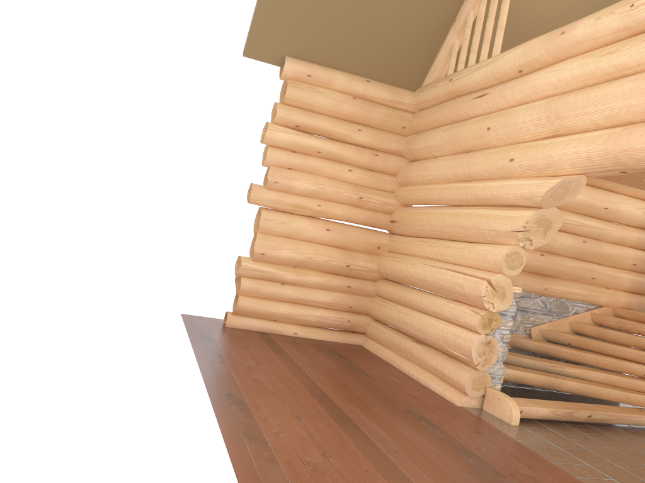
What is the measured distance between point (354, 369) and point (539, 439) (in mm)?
2499

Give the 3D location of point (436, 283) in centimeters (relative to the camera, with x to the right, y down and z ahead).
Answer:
(153, 57, 747)

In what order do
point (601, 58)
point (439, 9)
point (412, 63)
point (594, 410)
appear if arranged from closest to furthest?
point (601, 58) < point (594, 410) < point (439, 9) < point (412, 63)

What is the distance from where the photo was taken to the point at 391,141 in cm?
933

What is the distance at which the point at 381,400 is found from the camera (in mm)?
6158

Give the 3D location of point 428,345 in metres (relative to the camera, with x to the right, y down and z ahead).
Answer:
(1.47, 1.46, 7.80)

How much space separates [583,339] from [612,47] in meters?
4.36

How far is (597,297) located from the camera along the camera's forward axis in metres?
8.57

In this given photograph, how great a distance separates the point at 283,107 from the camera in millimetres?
8752

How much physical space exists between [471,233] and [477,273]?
621 millimetres

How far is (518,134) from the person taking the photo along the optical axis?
6.58 m

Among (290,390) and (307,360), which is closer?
(290,390)

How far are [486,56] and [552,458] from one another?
17.6ft

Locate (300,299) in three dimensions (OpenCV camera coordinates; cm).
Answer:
(-35, 94, 911)

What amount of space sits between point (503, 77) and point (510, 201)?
5.93 feet

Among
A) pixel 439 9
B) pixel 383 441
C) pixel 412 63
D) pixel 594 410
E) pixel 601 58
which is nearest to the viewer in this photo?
pixel 383 441

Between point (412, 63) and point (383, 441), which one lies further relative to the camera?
point (412, 63)

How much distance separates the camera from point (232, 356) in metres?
6.90

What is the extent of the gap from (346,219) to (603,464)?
5.23 metres

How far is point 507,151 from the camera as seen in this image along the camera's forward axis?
6.63m

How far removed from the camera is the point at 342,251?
9.29 m

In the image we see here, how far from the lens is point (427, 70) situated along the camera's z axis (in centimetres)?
926

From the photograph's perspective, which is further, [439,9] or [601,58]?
[439,9]
